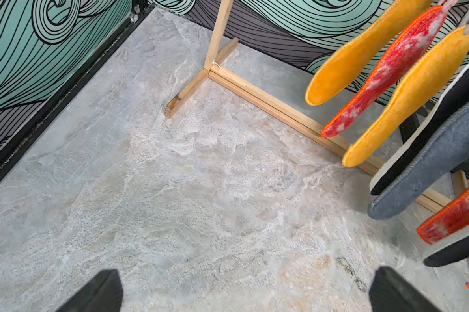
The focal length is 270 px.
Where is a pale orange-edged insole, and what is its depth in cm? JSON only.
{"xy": [436, 66], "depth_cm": 34.2}
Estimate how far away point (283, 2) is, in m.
0.622
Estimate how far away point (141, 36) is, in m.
0.535
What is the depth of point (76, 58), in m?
0.479
